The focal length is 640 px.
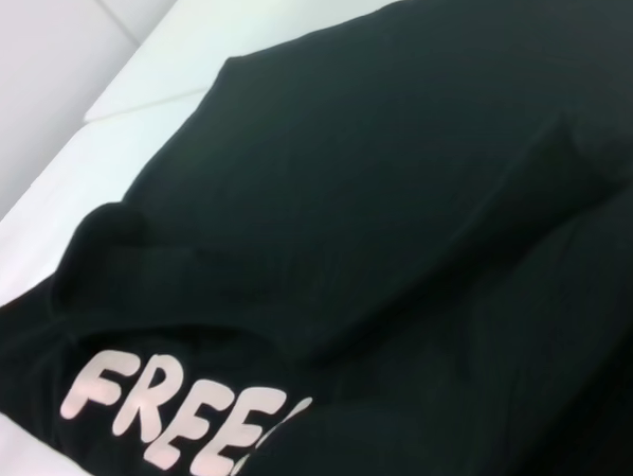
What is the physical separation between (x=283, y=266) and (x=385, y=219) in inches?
2.85

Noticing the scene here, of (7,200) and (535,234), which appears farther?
(7,200)

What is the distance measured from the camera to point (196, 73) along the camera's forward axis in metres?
0.758

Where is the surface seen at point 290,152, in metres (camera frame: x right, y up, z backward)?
(-0.020, 0.065, -0.485)

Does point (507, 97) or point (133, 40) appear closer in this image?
point (507, 97)

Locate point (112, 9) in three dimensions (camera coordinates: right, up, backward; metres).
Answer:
(-0.311, 0.350, -0.990)

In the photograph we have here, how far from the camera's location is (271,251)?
41.7 cm

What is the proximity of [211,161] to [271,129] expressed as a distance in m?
0.060

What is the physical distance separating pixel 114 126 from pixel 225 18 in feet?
0.648

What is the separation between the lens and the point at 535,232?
313 millimetres

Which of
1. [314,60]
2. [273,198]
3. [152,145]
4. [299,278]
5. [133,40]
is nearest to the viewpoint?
[299,278]

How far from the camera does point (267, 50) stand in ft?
2.088

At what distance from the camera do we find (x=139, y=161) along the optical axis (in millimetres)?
678

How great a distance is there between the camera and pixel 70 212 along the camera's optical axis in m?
0.704

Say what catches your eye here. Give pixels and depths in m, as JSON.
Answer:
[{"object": "black shirt", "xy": [394, 194], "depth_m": 0.386}]

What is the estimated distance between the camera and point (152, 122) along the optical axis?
73.5 centimetres

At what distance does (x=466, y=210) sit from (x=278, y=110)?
237 mm

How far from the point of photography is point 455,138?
389 millimetres
